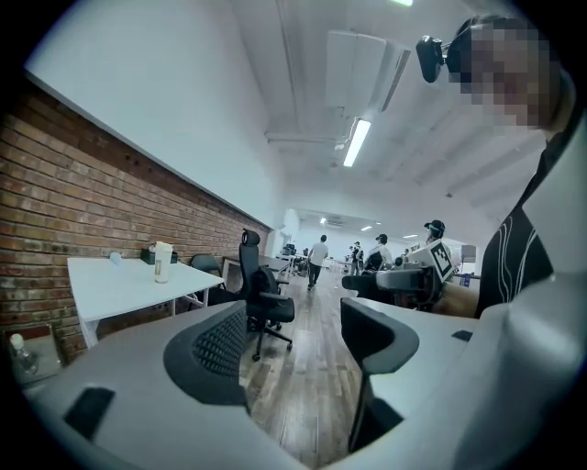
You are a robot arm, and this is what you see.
<question>The surface at (220, 168) is how far from the camera? Use a full sentence.</question>
<answer>The z-distance from the camera to the surface at (220, 168) is 3.9 ft.</answer>
<question>Looking at this photo, what's the depth of the surface at (390, 131)? Use a full sentence.</question>
<answer>Seen from the camera, the surface at (390, 131) lies at a depth of 5.8 ft.</answer>
<question>Estimate how far the surface at (247, 171) lies from the surface at (353, 188) in the physical scene. Use a full sentence.</question>
<answer>The surface at (247, 171) lies at a distance from the surface at (353, 188) of about 9.1 ft.</answer>
<question>Depth-wise, the surface at (268, 335) or the surface at (247, 171): which comes first? Use a full sentence.</question>
<answer>Of the surface at (268, 335) and the surface at (247, 171), the shallower in depth is the surface at (268, 335).</answer>
<question>Distance, the surface at (390, 131) to the surface at (268, 335)? Use a full sentence.</question>
<answer>A straight line from the surface at (390, 131) to the surface at (268, 335) would be 11.5 ft long.</answer>
